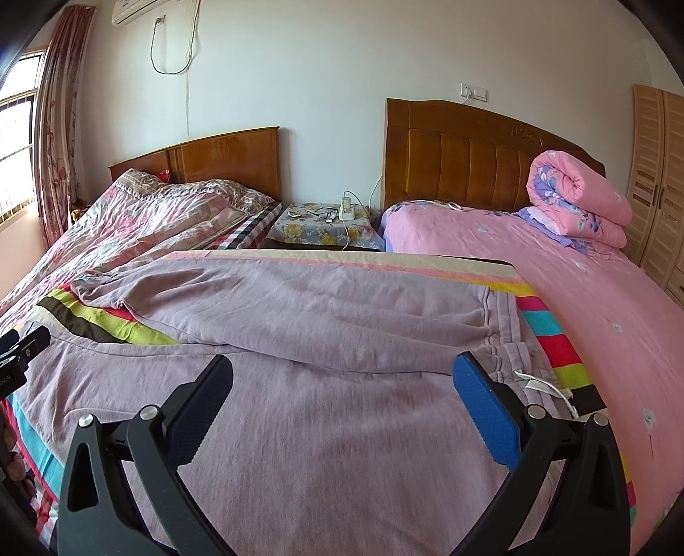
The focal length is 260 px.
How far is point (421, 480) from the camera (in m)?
0.166
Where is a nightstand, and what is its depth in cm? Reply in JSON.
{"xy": [305, 226], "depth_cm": 124.5}
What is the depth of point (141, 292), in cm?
36.4
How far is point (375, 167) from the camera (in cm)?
144.3
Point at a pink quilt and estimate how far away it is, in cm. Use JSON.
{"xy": [143, 219], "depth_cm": 115.8}
